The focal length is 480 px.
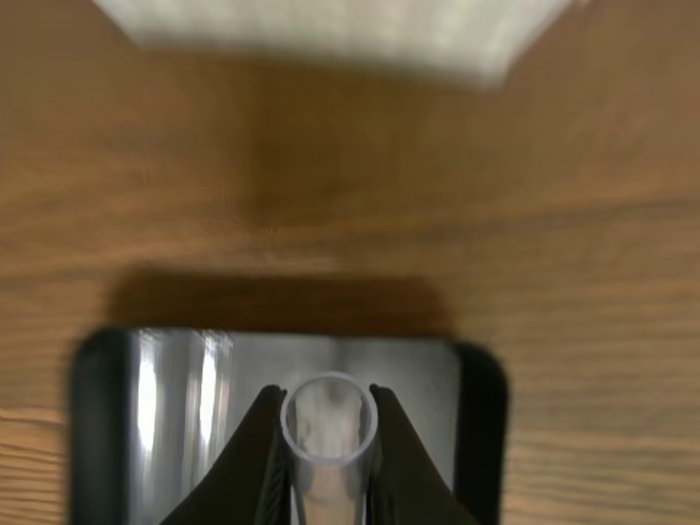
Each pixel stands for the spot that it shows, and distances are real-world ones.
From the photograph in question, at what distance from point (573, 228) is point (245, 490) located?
215 millimetres

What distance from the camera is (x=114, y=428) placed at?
22.5cm

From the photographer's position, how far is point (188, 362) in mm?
234

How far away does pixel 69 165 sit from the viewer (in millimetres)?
235

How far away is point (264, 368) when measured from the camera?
23.5 centimetres

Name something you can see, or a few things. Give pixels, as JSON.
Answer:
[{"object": "upright clear test tube", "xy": [330, 420]}]

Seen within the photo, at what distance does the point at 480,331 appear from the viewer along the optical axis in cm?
23.8

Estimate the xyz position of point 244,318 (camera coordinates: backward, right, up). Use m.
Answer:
(-0.236, -0.053, -0.028)

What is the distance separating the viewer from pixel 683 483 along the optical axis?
0.790 ft

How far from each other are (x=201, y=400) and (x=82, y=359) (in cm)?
6.0

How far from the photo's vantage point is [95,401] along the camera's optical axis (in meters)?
0.214

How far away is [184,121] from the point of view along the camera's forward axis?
235 mm

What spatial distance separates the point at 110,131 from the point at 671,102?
0.277 meters

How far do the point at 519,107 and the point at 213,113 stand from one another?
151mm

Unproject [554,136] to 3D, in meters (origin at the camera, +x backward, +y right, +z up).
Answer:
(-0.237, 0.100, 0.062)
